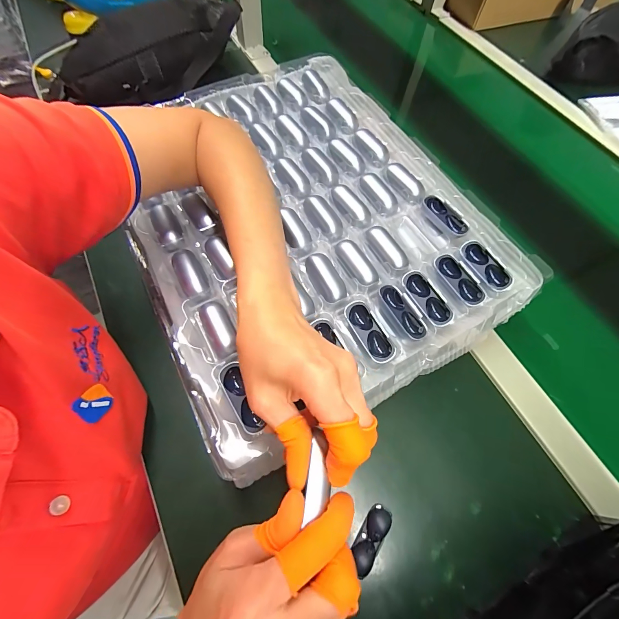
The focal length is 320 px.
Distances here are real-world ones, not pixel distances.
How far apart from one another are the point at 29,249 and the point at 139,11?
56.9 cm

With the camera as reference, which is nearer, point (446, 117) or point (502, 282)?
point (502, 282)

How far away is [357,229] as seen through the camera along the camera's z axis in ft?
1.130

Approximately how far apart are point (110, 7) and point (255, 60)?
25.1 centimetres

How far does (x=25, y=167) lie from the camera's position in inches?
7.50

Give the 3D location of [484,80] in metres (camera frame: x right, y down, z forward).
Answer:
(0.372, -0.489, 0.675)

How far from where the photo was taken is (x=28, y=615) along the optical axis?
0.202m

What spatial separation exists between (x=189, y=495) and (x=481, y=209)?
1.353ft

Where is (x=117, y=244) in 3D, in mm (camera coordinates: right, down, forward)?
(-236, -80, 390)

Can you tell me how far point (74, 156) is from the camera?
0.687 feet

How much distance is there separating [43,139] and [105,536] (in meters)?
0.281

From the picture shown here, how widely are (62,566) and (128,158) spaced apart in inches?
11.42

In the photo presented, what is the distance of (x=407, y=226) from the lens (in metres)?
0.356

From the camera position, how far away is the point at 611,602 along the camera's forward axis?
0.190 m

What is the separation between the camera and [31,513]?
0.201 m

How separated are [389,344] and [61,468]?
0.859 ft

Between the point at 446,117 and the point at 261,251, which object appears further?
the point at 446,117

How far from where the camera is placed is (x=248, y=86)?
1.434ft

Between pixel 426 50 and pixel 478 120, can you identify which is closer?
pixel 478 120

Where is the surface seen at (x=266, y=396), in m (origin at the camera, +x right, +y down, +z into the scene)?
(-0.025, 0.050, 0.182)

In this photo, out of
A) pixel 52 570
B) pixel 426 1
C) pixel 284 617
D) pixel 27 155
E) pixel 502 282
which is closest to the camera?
pixel 284 617

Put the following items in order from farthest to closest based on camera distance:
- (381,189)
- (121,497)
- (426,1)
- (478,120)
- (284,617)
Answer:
(426,1)
(478,120)
(381,189)
(121,497)
(284,617)

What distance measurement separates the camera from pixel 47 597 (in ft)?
0.692
